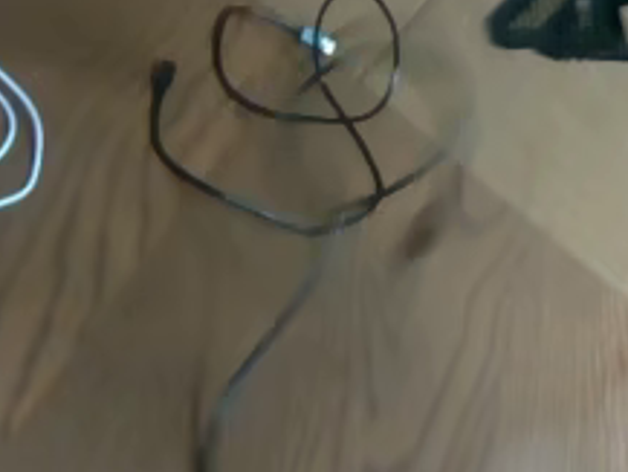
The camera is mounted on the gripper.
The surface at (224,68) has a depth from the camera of 77.7 cm.
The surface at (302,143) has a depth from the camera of 77.9 cm.
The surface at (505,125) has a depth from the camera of 88.5 cm.
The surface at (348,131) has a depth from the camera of 83.2 cm.
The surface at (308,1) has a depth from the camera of 87.2 cm.
